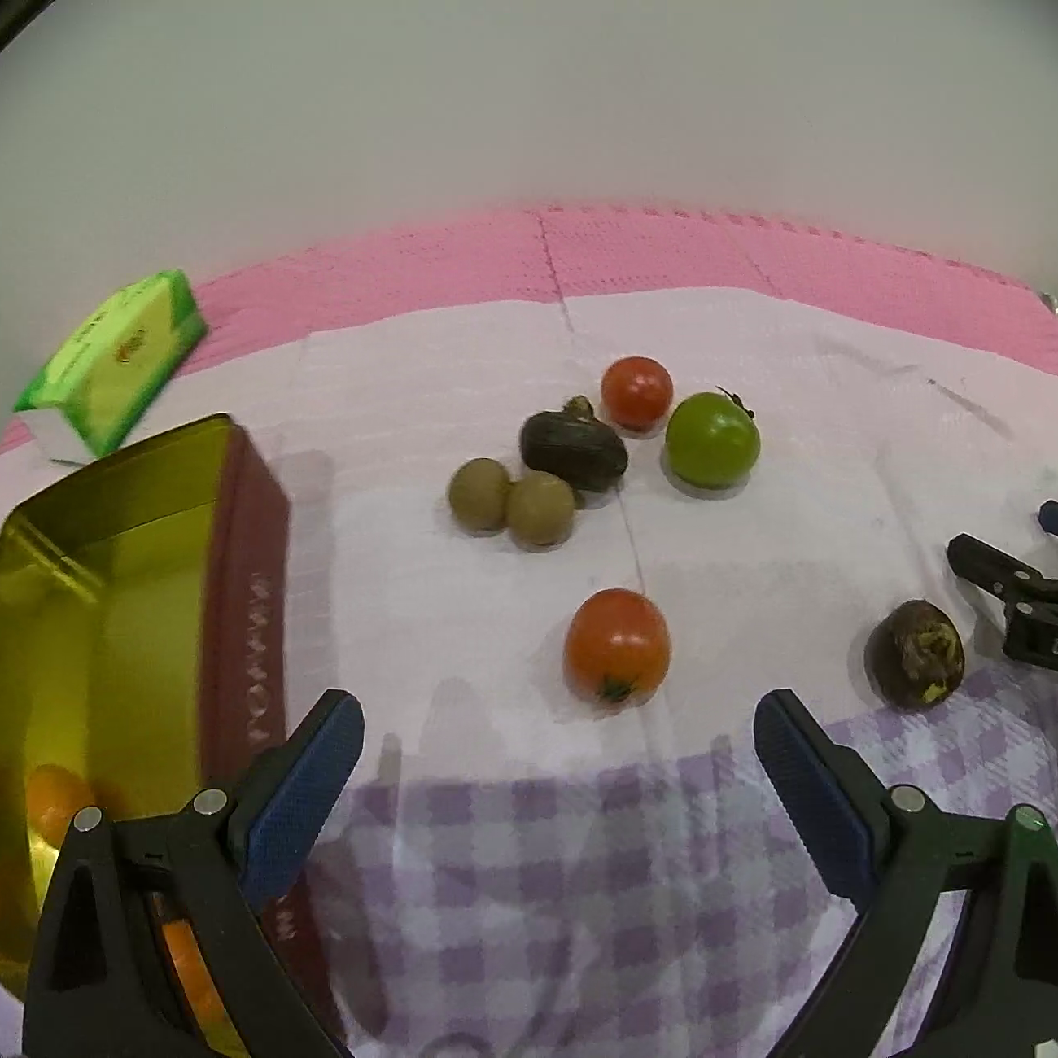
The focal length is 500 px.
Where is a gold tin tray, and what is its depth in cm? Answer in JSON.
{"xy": [180, 714], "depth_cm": 14.4}
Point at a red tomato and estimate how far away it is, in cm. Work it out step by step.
Position in the image: (636, 383)
Edges: (601, 394), (672, 394)
Size in pixels = 672 - 601 = 71 px
Actual size ≈ 3.0 cm
Distance = focal length × actual size / size in pixels = 500 × 3.0 / 71 = 21.1 cm
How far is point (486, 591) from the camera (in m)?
0.174
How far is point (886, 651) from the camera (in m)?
0.145
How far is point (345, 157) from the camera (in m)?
0.268
